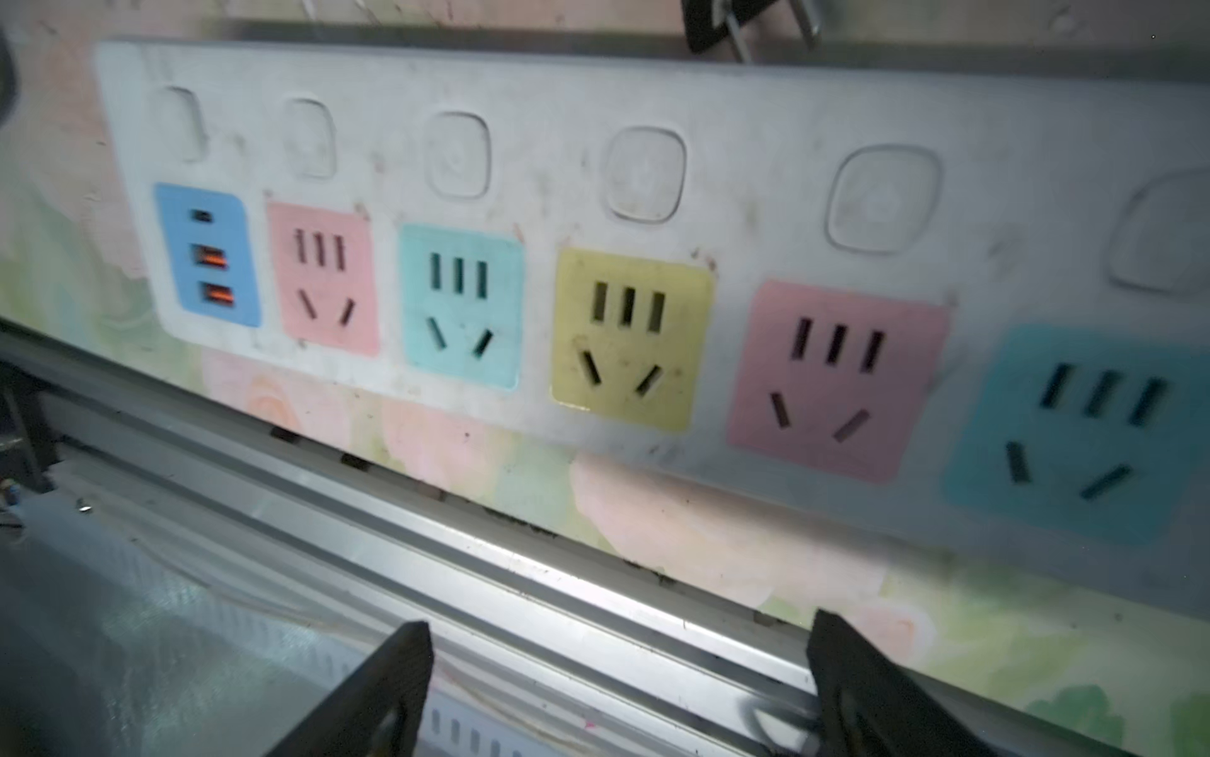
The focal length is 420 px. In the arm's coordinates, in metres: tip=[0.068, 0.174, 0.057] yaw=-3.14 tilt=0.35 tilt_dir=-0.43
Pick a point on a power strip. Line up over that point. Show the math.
Power strip: at (851, 295)
Where the gripper would land: (656, 513)
Error right in the image ≈ 0.040 m
Error up in the image ≈ 0.069 m
Image right, in the arm's axes = (cos(yaw), sin(yaw)) = (cos(-3.14), sin(-3.14)) = (-1.000, -0.002)
Image up, in the arm's axes = (-sin(yaw), cos(yaw)) = (0.002, -1.000)
Move = error right × image right + error up × image up = 0.040 × (-1.000, -0.002) + 0.069 × (0.002, -1.000) = (-0.040, -0.069) m
New position = tip + move = (0.068, 0.174) + (-0.040, -0.069) = (0.028, 0.105) m
Distance to move = √((-0.040)² + (-0.069)²) = 0.080 m
Lined up before moving (within 0.02 m)? 0.080 ≥ 0.02, so no
